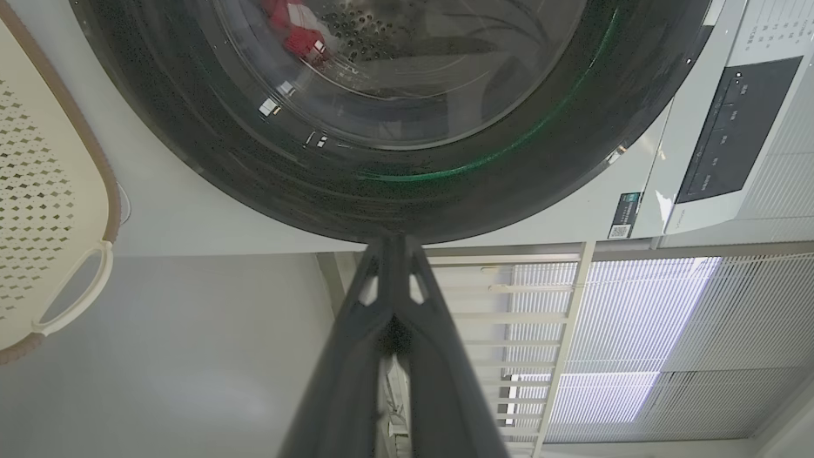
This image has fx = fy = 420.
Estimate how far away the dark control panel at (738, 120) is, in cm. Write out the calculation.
True size ~ 15.2 cm
Edge pixels: (705, 199), (764, 62)
Size in pixels = sqrt((764 - 705)**2 + (199 - 62)**2) = 149 px
Distance from the camera = focal length * true size / size in pixels = 420 * 15.2 / 149 = 42.8 cm
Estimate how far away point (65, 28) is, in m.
0.367
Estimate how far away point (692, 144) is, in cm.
40.8
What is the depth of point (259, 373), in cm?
104.2
